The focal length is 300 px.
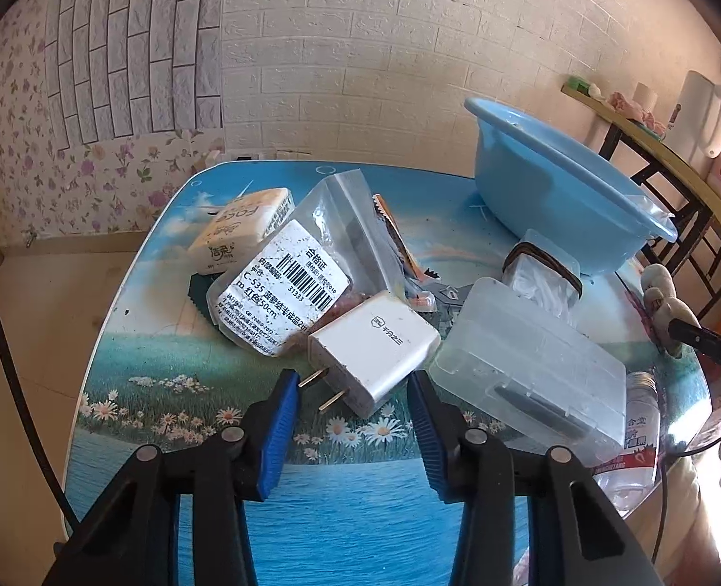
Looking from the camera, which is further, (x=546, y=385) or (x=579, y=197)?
(x=579, y=197)

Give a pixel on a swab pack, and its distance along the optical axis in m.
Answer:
(546,276), 0.162 m

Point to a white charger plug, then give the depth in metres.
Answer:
(375, 345), 0.116 metres

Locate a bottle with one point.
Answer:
(638, 428)

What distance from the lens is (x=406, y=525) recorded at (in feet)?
0.294

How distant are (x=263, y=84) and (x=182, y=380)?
0.705 meters

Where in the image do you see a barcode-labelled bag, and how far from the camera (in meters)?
[282, 286], 0.113 meters

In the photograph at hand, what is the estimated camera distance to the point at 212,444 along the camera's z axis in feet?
0.217

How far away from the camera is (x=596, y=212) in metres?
0.159

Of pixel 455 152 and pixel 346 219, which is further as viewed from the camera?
pixel 455 152

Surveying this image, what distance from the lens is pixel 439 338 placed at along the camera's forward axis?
0.124m

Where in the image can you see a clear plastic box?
(531, 364)

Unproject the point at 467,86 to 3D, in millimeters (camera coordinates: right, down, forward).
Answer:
(267, -512, 578)

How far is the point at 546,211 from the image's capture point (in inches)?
7.45

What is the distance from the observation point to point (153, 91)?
49.6 cm

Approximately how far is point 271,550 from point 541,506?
0.093m

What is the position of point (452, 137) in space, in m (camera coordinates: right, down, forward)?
(0.246, -0.412, 0.691)

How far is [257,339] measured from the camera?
11.4cm

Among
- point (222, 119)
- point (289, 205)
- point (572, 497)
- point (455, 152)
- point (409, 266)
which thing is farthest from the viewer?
point (455, 152)

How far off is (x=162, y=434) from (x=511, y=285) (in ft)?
0.642

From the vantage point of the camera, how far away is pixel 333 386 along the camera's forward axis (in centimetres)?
12.1

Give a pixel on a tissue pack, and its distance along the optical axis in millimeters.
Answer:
[243,228], 141 millimeters

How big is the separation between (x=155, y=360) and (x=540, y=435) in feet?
0.622
